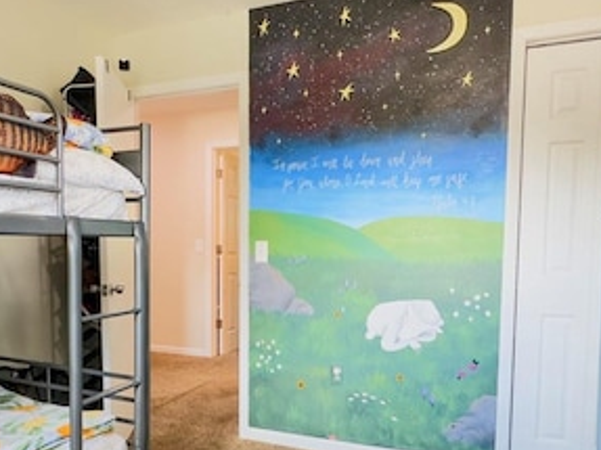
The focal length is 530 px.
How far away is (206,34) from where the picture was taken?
10.5 feet

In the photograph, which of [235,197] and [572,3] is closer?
[572,3]

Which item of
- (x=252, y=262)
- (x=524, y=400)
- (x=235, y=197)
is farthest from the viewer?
(x=235, y=197)

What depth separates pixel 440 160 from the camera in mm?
2728

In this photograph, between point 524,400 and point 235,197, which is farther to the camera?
point 235,197

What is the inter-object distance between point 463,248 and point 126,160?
1.65 m

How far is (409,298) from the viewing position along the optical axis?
108 inches

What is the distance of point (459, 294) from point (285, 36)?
5.44 ft

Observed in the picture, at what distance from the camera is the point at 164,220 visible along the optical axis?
5.31 m

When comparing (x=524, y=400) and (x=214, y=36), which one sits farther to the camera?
(x=214, y=36)

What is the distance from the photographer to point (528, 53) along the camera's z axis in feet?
8.81

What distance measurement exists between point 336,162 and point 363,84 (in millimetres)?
411

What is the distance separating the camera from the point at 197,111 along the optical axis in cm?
521

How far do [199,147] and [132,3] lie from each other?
2.31 m

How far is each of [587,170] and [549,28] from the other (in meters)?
0.67

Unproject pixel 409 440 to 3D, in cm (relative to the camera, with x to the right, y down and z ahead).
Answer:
(56, 114, 270)

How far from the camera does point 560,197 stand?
2612mm

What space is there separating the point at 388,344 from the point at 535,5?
68.4 inches

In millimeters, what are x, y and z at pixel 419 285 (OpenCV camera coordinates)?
(598, 328, 2736)

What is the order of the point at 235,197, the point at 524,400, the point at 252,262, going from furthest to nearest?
1. the point at 235,197
2. the point at 252,262
3. the point at 524,400

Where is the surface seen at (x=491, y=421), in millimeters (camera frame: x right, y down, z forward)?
(932, 986, 2584)

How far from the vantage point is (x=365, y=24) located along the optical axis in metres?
2.88

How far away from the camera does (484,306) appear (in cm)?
263
